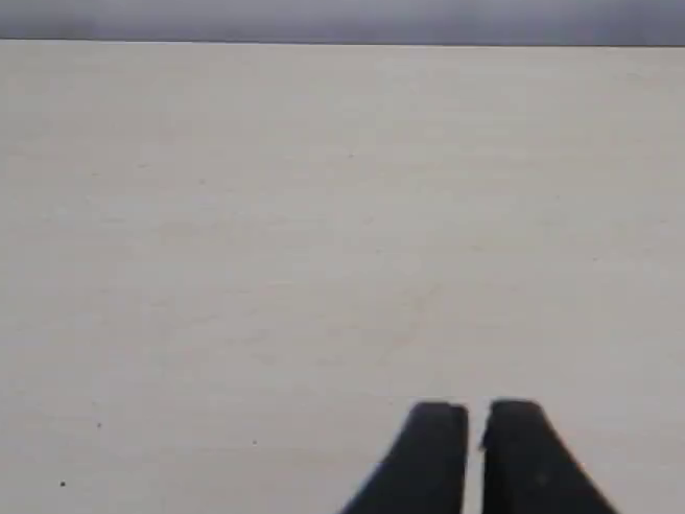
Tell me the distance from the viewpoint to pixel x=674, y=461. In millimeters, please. 339 mm.
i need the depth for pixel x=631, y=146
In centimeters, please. 55.2 cm.
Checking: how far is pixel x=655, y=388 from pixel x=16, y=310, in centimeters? 27.9 cm.
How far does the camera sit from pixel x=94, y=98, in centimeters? 62.2 cm.
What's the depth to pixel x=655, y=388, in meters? 0.373 m.
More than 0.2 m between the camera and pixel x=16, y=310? Yes.
